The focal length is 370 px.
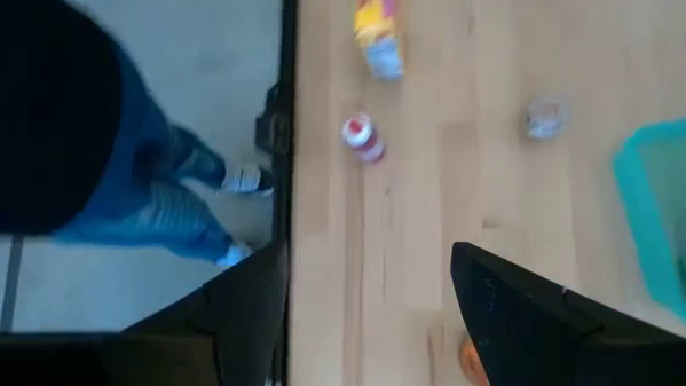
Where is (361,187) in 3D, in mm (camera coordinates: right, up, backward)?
(23, 7, -479)

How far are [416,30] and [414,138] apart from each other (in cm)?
14.6

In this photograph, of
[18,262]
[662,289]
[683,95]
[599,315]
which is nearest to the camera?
[599,315]

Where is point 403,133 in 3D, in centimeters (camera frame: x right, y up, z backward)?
(7.7, 7.6, -47.4)

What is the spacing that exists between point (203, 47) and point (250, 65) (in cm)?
25.8

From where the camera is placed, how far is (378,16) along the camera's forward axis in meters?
0.369

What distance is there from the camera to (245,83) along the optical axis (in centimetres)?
152.6

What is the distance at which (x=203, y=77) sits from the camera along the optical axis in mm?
1582

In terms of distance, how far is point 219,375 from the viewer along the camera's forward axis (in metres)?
0.060

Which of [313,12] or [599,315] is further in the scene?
[313,12]

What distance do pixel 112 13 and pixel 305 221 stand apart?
6.193 feet

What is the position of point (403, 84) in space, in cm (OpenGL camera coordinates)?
(7.9, 14.1, -48.3)

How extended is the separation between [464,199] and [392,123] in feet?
0.434

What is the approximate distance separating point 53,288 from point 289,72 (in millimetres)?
1723

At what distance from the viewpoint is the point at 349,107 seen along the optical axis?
498mm

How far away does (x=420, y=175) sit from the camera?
18.17 inches

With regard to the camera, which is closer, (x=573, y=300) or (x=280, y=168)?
(x=573, y=300)

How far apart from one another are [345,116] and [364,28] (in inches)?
5.50

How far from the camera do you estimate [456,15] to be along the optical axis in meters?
0.479

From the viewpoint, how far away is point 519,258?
0.421 meters

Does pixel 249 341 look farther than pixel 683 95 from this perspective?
No

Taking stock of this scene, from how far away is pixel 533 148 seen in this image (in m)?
0.434

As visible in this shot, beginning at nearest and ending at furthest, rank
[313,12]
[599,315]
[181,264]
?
1. [599,315]
2. [313,12]
3. [181,264]
